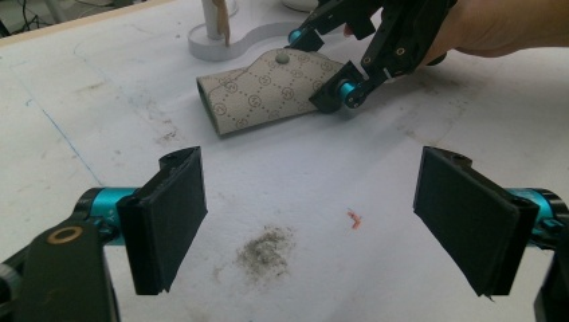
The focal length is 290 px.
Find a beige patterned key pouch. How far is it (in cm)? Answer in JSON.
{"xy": [258, 94], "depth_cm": 20.2}
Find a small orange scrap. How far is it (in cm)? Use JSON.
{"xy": [356, 218], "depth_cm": 16.7}
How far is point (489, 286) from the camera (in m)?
0.071
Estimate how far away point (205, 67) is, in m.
0.272
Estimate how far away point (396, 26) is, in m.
0.191
